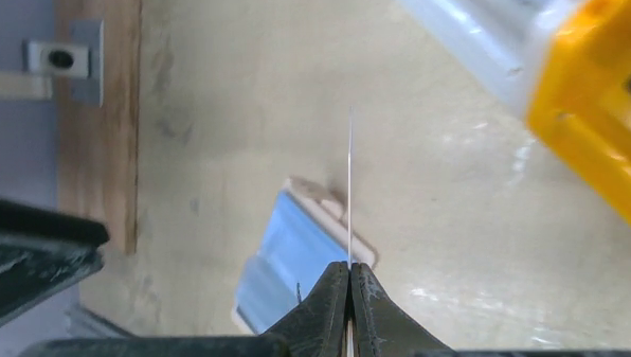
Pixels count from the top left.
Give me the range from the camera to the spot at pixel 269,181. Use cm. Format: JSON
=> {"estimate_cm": 39.5}
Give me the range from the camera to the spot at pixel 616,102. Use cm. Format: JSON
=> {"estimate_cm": 20.3}
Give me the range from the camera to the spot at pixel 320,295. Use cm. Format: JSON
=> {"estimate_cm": 10.8}
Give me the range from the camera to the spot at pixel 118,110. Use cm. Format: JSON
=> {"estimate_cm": 55.8}
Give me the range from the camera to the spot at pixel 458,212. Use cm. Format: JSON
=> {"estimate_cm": 27.4}
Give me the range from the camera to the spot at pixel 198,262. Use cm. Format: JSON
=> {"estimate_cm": 48.4}
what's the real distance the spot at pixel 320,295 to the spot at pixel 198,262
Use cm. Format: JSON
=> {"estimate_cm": 40.0}
